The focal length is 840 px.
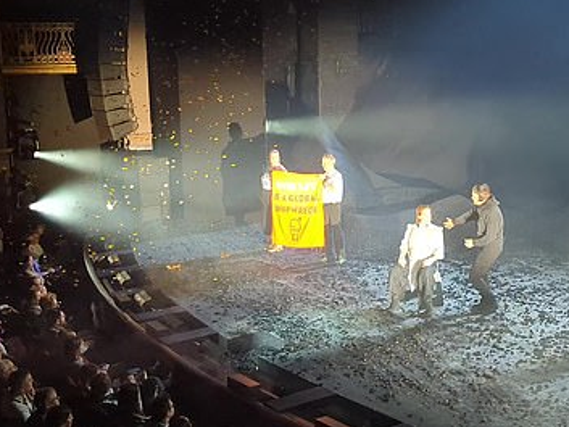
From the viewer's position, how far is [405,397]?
368 inches

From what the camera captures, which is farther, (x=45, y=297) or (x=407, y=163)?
(x=407, y=163)

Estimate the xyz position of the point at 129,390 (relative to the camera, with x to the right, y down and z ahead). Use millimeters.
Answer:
(-1251, 1439, 7002)

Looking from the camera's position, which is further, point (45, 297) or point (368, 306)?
point (368, 306)

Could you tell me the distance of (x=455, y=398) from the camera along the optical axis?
923 cm

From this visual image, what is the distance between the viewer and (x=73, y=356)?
8.36 m

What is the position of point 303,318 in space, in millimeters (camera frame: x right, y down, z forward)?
(280, 1487, 12015)

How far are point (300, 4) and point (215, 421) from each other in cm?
1157

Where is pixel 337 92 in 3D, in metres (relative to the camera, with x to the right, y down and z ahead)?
(1.15, -2.62, 18.12)

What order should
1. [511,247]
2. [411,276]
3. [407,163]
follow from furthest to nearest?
[407,163] → [511,247] → [411,276]

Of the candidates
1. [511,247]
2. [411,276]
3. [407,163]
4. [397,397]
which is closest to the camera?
[397,397]

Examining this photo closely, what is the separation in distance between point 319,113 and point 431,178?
116 inches

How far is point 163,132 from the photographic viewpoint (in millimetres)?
17442

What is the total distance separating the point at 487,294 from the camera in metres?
11.9

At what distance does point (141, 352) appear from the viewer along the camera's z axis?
384 inches

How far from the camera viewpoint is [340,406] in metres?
9.05

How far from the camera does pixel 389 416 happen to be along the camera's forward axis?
8.71 m

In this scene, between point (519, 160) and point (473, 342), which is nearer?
point (473, 342)

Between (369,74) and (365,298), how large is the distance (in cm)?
729

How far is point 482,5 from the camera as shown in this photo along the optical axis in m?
19.8

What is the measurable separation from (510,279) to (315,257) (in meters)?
3.58

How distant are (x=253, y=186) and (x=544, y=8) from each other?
27.4ft

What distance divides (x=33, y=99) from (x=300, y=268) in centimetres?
652
